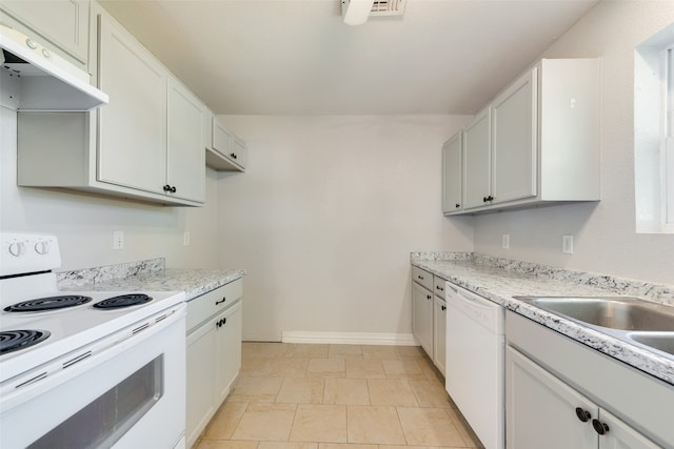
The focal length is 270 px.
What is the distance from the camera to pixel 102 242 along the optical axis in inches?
64.2

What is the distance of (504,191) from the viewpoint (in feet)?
6.10

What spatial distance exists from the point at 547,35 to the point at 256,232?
2.99m

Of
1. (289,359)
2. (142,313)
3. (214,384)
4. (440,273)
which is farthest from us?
(289,359)

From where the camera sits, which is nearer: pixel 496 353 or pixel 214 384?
pixel 496 353

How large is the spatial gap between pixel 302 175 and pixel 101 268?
6.52 ft

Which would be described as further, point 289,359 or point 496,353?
point 289,359

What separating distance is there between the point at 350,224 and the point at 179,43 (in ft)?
7.03

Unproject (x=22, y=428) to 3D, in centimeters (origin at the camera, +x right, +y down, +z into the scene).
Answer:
(-70, 46, 61)

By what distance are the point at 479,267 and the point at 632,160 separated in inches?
52.9

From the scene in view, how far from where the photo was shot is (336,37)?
1834 mm

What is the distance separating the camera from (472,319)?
158cm

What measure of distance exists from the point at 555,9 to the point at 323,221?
241 centimetres

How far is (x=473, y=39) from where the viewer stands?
185cm

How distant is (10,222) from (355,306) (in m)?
2.67

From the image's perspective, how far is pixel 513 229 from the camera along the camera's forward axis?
2.32 m

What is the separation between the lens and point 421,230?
308cm

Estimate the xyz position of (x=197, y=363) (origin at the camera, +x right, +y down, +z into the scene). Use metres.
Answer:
(-0.79, 0.78, 1.54)

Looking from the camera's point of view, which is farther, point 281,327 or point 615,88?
point 281,327

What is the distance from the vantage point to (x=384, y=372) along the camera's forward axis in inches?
96.3

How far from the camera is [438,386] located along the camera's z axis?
2225 mm

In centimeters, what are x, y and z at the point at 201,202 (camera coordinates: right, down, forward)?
(-108, -18, 218)

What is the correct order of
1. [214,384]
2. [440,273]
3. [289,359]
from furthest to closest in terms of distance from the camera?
1. [289,359]
2. [440,273]
3. [214,384]
